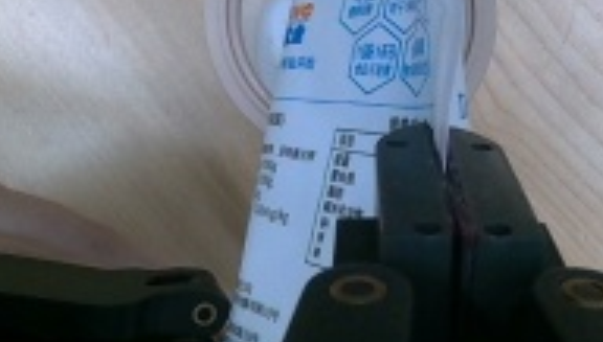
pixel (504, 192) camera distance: 9.1 cm
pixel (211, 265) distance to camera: 28.7 cm
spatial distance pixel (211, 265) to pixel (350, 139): 16.1 cm
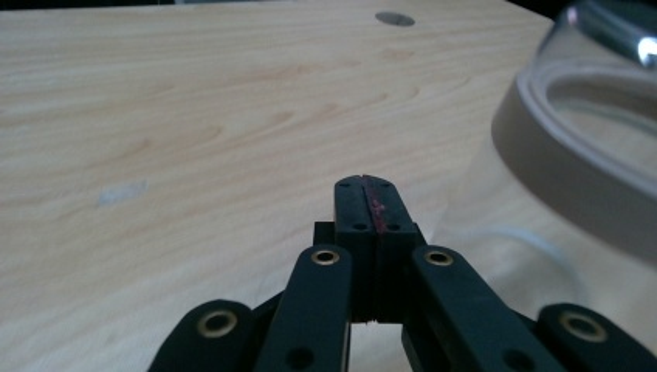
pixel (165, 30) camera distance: 31.2 cm
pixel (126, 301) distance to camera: 13.2 cm
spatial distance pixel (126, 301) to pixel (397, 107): 21.3 cm
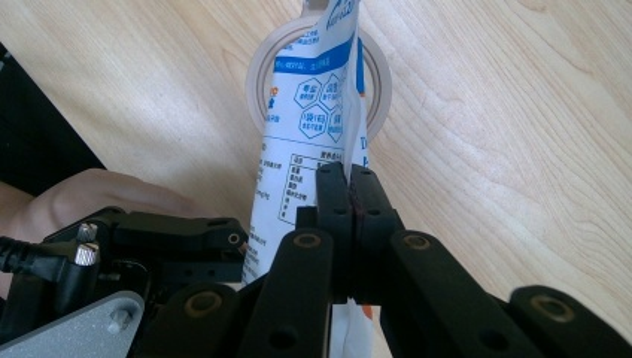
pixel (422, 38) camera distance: 26.1 cm
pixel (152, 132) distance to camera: 26.8 cm
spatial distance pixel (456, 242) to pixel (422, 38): 17.2 cm
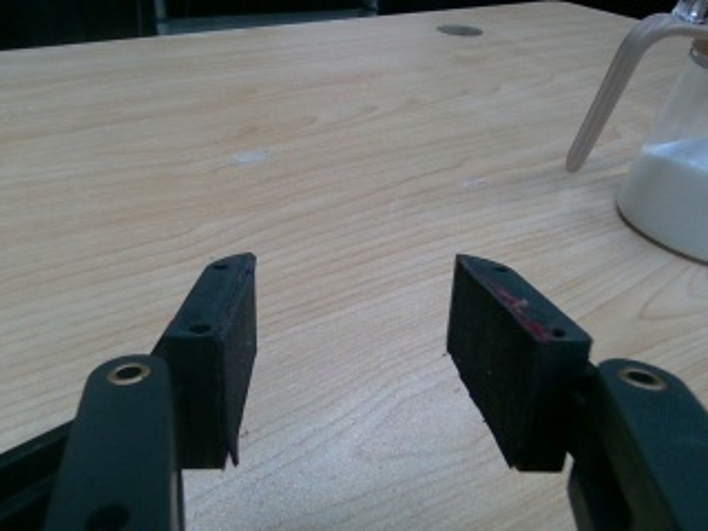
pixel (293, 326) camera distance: 17.6 cm
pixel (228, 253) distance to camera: 20.5 cm
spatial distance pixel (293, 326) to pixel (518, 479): 8.6 cm
